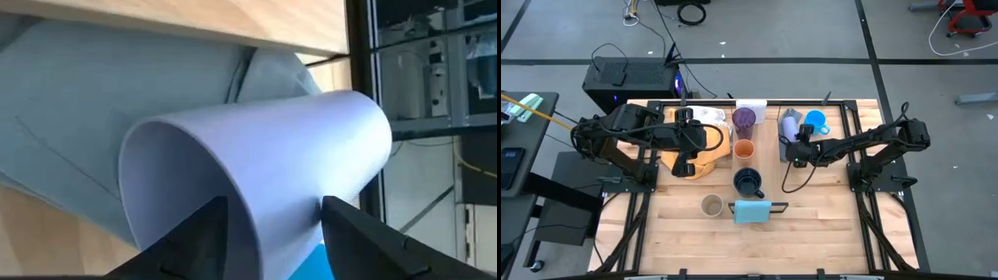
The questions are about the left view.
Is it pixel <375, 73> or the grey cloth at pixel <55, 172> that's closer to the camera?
grey cloth at pixel <55, 172>
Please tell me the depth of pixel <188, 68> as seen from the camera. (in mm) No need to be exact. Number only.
154
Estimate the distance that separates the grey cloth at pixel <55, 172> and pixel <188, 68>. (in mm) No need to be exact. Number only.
72
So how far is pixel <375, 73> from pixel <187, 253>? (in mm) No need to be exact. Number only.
267
